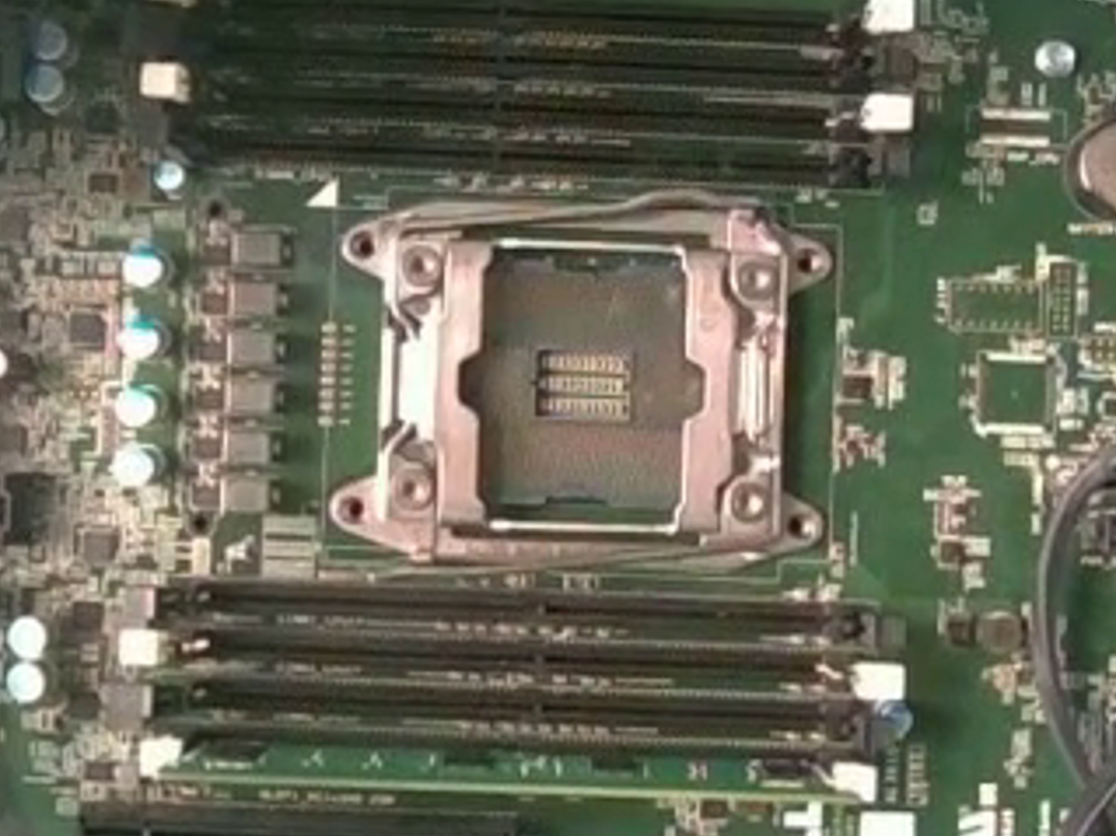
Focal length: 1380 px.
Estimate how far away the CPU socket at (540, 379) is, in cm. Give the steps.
Actual span ≈ 8.3 cm
Edges: (383, 379), (781, 379)
Span in pixels = 781 - 383 = 398 px
Distance = focal length · actual span / span in pixels = 1380 · 8.3 / 398 = 28.8 cm
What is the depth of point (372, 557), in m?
0.291
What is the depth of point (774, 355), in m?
0.288
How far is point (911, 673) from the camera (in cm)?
29.2
